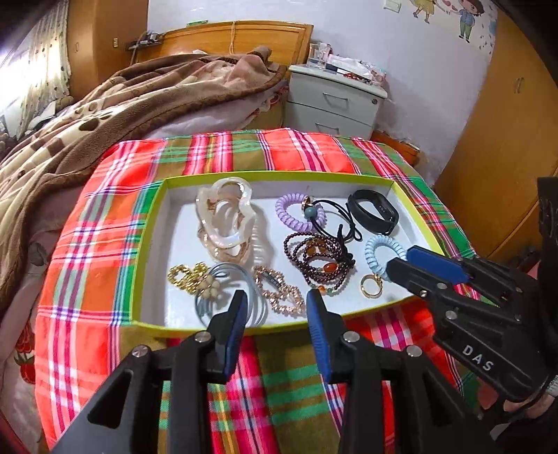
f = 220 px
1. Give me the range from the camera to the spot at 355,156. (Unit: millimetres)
325
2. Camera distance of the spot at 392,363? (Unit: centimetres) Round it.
6
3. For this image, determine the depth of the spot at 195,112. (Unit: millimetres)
444
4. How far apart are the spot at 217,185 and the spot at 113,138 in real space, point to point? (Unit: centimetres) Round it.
36
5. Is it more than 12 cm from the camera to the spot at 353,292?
Yes.
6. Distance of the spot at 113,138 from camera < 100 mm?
No.
